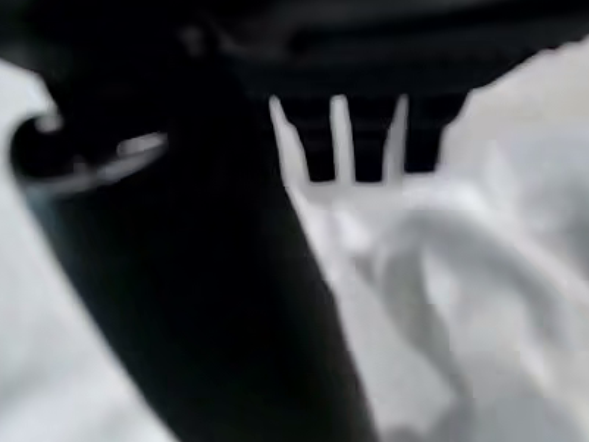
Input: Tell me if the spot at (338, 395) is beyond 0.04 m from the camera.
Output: Yes.
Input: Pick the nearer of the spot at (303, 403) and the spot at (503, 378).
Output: The spot at (303, 403).
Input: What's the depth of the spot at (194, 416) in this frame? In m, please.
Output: 0.068 m.
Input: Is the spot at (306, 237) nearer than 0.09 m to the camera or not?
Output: Yes.
